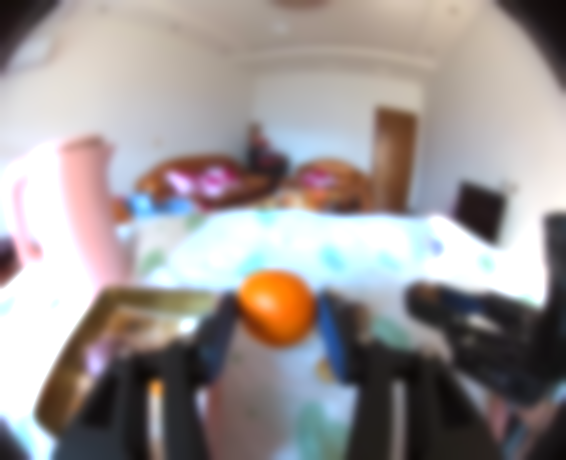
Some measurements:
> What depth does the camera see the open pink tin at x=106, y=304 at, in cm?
Around 19.3 centimeters.
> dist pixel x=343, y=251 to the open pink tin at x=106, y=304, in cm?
Around 39.7 centimeters.
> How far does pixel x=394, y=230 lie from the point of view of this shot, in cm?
Around 43.0 centimeters.
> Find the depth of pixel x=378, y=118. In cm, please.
Around 339.4 centimeters.
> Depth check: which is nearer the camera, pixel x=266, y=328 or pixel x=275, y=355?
Pixel x=266, y=328.
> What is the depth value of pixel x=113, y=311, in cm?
Around 20.5 centimeters.
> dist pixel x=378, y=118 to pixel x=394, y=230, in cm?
Around 418.4 centimeters.
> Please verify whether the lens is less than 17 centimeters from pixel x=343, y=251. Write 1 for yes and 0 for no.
0
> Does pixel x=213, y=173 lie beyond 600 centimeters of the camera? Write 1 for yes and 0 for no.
0
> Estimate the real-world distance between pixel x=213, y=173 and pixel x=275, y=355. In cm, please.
Around 295.7 centimeters.
